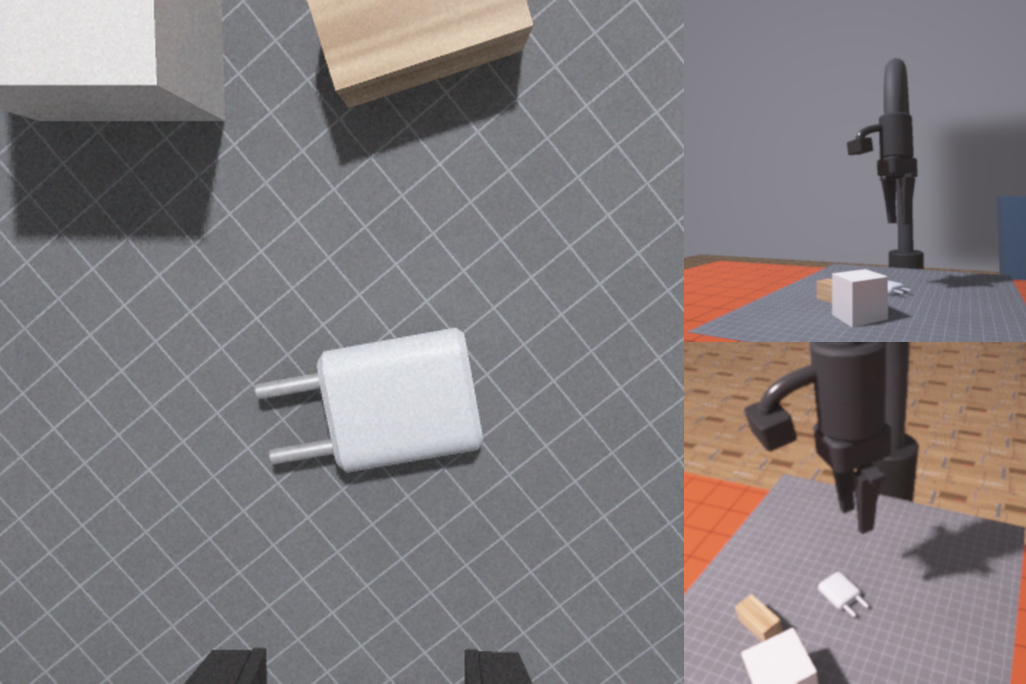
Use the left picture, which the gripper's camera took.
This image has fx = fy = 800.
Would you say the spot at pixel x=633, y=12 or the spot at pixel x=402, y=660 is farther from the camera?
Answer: the spot at pixel x=402, y=660
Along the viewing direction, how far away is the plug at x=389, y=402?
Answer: approx. 214mm
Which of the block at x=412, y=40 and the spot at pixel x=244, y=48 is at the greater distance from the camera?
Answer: the spot at pixel x=244, y=48
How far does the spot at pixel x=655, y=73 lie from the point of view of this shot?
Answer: approx. 207mm
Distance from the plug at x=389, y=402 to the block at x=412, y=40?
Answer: approx. 92mm
